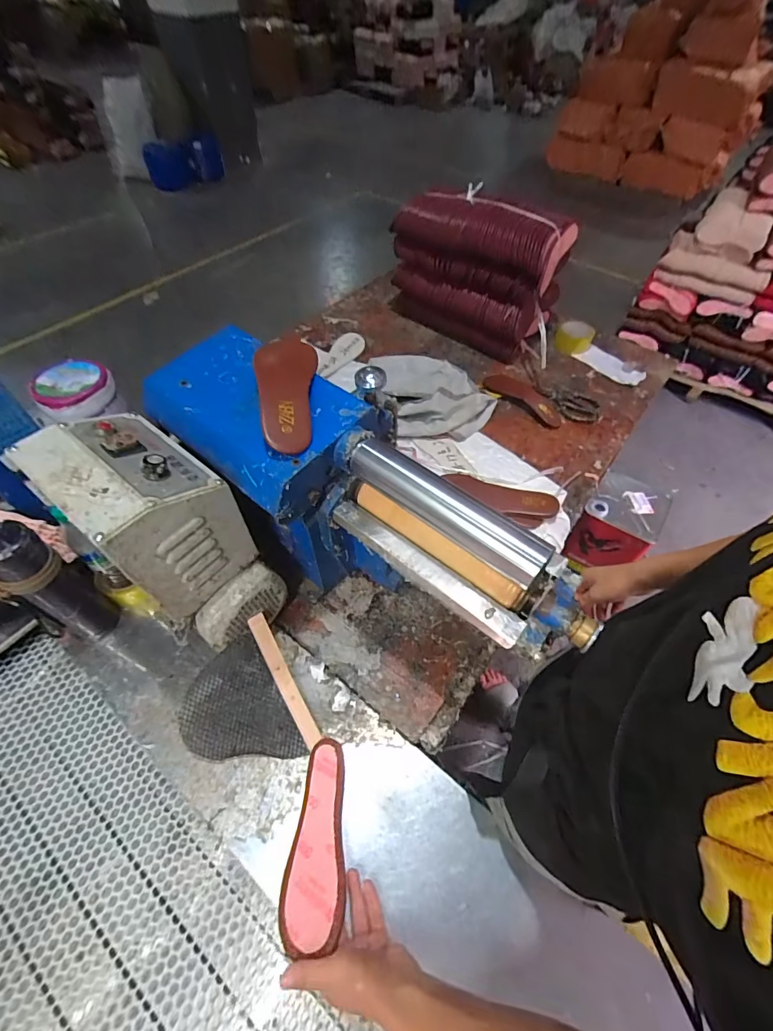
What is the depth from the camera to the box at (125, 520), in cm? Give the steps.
Opposite edges: (46, 426), (222, 588)
Real size across the line of sight: about 30.1 cm
Size in pixels = sqrt((222 - 46)^2 + (588 - 426)^2) = 239 px
Focal length: about 430 px
Depth = focal length * real size / size in pixels = 430 * 30.1 / 239 = 54.2 cm
